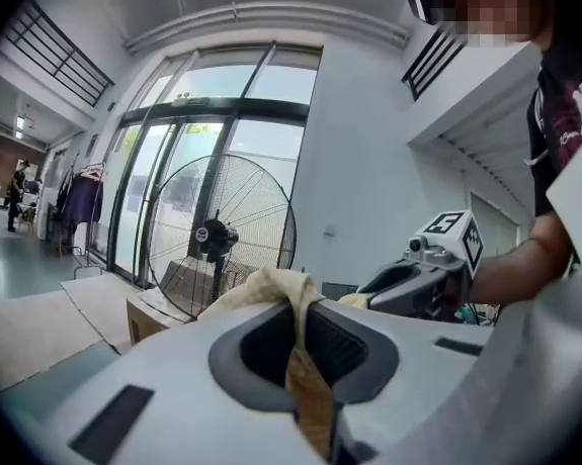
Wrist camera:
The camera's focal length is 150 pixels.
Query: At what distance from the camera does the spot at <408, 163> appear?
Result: About 130.9 cm.
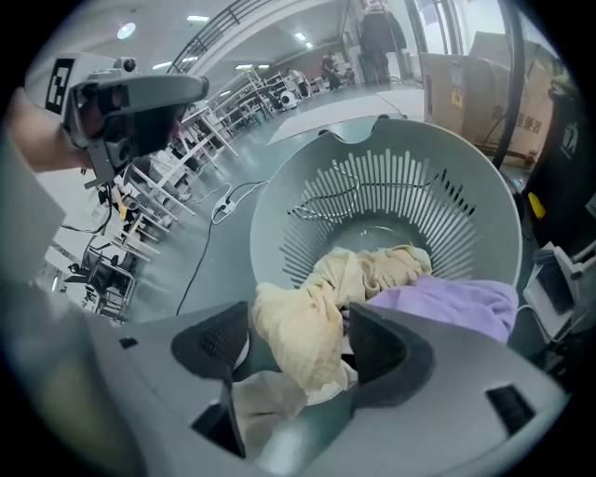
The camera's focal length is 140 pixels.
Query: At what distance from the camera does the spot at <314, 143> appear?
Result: About 25.5 cm.
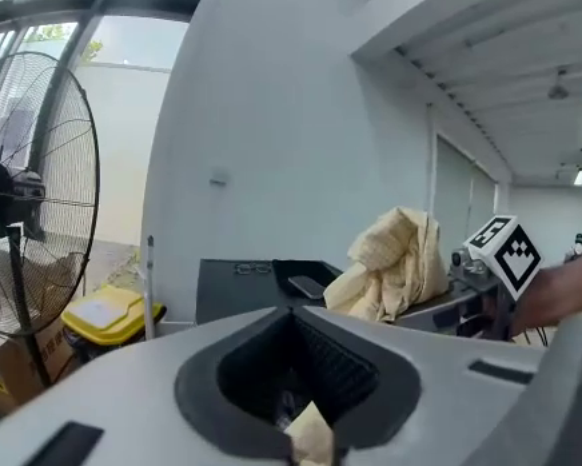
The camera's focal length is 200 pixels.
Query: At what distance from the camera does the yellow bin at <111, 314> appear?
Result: About 67.3 cm.
